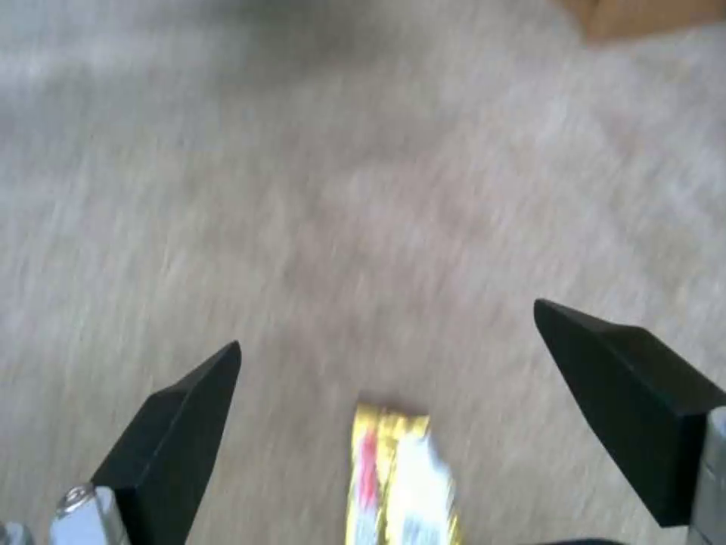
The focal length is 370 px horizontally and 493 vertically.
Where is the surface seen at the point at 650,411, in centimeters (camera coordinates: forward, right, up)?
(7.9, 6.2, -2.3)

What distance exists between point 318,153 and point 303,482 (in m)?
0.216

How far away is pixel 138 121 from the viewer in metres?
0.340

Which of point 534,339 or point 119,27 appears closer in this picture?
point 534,339

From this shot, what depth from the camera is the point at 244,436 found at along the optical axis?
23.1cm

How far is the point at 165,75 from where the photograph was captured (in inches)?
14.64

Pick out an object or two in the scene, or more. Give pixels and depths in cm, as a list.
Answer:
- wrapper (401,478): 22.1 cm

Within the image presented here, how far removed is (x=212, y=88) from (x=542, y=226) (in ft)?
1.099

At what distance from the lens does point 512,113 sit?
1.332 ft

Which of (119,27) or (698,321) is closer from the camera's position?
(698,321)

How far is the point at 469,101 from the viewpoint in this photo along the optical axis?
40.7 centimetres

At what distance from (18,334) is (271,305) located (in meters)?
0.161

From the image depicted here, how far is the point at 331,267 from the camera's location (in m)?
0.292

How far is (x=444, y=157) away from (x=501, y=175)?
57 mm

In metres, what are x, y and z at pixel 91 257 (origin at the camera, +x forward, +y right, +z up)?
(0.273, -0.202, 0.005)

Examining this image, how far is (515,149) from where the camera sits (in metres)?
0.381

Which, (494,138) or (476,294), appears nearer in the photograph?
(476,294)

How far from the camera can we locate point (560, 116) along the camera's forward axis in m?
0.414
